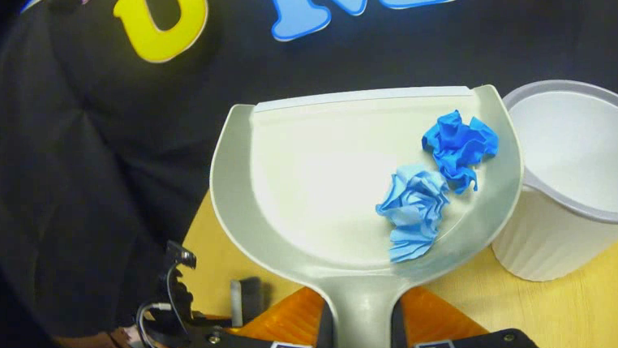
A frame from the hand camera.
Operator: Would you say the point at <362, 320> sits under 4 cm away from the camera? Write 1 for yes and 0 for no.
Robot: 0
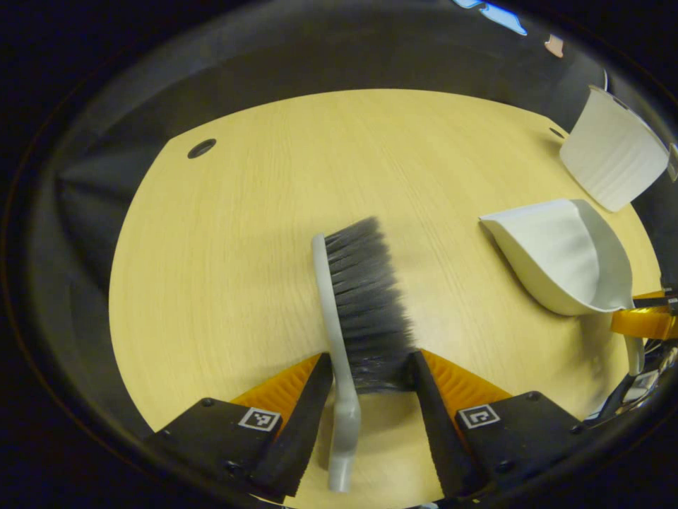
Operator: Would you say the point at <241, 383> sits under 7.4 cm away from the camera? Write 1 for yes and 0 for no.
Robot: 0
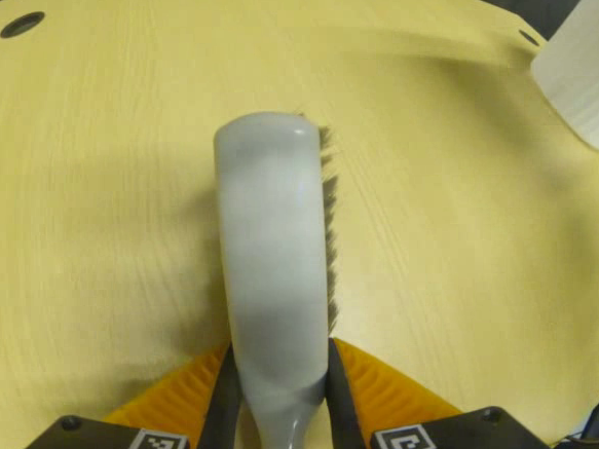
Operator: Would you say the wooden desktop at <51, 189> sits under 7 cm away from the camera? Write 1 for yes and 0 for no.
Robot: 0
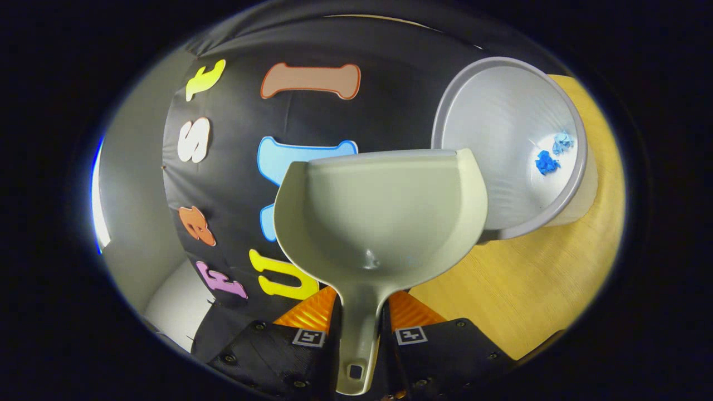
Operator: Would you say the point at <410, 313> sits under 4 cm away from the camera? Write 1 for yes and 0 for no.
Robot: 0
